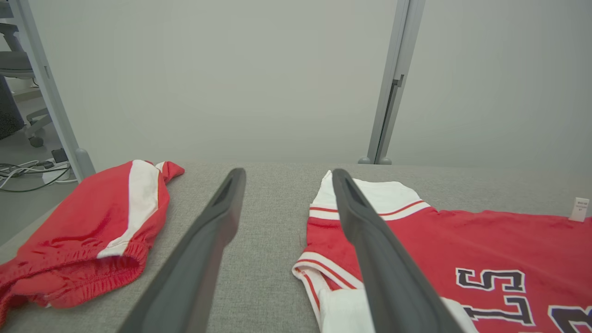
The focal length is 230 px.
Compared with the spot at pixel [333, 125], is the jersey seen at [485, 240] closer to the camera?

Yes.

Is the spot at pixel [107, 126] set back farther from the camera than the shorts seen at [92, 226]?

Yes.

Taking depth into account, what's the distance between the spot at pixel [497, 271] and the spot at pixel [506, 288] in cm? Round it. Digits only.

2

